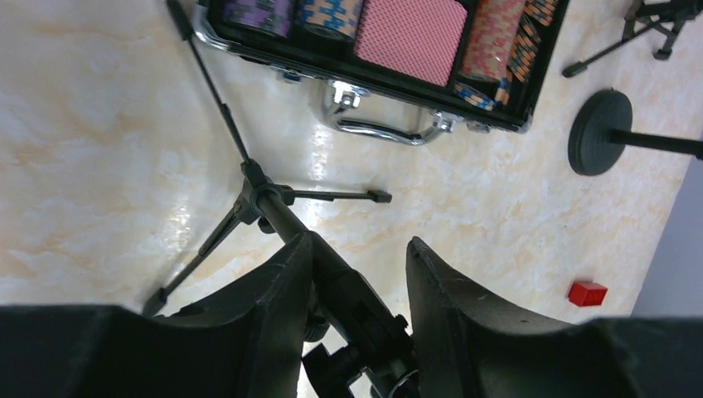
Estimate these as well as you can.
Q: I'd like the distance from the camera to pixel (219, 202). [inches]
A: 10.5 inches
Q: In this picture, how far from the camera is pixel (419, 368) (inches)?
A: 4.6 inches
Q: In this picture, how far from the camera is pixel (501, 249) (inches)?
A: 17.5 inches
